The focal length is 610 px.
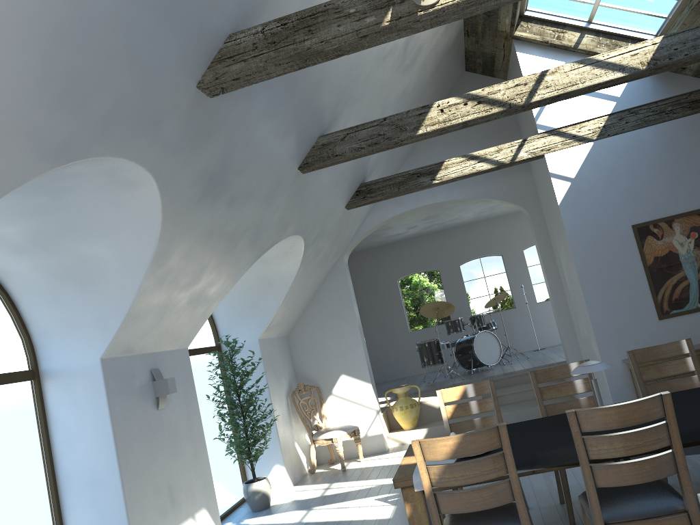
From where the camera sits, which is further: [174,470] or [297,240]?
[297,240]

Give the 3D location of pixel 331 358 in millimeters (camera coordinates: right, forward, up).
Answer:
(-250, 8376, -1327)

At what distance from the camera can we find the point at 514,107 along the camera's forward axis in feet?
16.3

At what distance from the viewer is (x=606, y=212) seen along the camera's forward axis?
6609mm

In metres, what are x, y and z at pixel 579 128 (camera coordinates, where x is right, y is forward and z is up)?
(2.56, 6.76, 1.49)

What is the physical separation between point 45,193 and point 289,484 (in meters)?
4.93

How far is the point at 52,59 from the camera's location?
245 cm

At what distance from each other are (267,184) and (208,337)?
2.98 m

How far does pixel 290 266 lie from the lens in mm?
7048

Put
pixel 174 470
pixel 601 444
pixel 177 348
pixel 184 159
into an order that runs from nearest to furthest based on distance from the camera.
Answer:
pixel 601 444 < pixel 184 159 < pixel 174 470 < pixel 177 348

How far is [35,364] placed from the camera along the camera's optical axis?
14.2 feet

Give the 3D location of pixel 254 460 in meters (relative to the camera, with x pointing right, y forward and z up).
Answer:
(-1.03, 6.56, -2.14)

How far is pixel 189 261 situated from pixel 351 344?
4147mm

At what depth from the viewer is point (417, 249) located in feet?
44.1

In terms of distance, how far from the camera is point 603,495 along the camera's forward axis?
308cm

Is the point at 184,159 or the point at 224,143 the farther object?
the point at 224,143

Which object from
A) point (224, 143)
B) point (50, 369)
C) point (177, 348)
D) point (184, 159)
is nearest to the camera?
point (184, 159)

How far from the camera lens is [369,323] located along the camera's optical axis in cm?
1353

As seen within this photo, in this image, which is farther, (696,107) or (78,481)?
(696,107)

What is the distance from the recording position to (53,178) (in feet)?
10.6

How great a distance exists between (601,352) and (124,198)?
5.14 metres

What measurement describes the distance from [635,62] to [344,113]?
95.0 inches

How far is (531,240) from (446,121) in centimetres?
852
